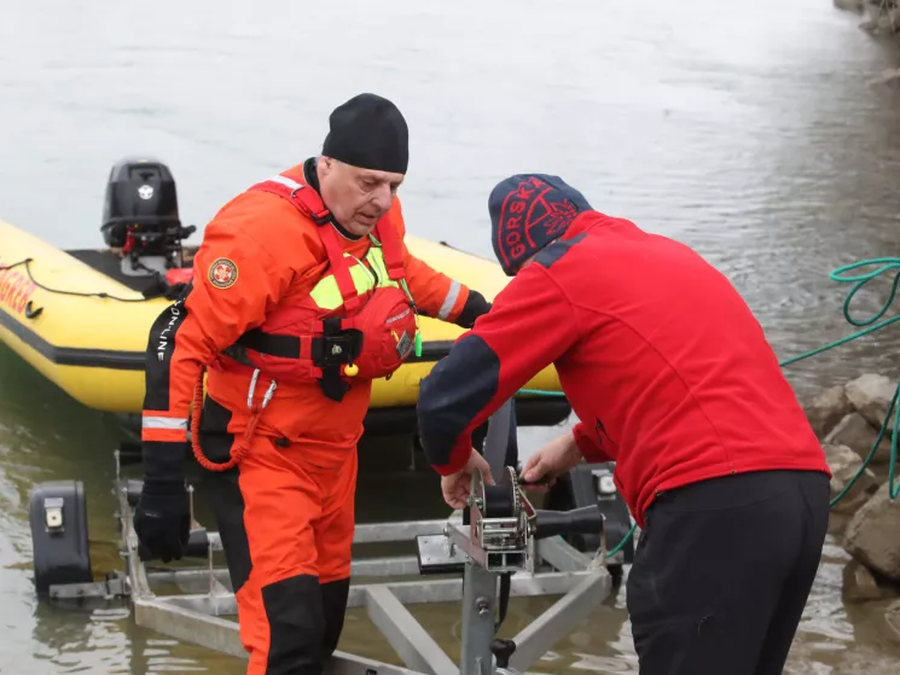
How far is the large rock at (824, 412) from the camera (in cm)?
767.6
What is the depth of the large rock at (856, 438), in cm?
729.3
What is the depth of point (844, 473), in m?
6.78
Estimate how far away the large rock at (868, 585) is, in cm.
588.7
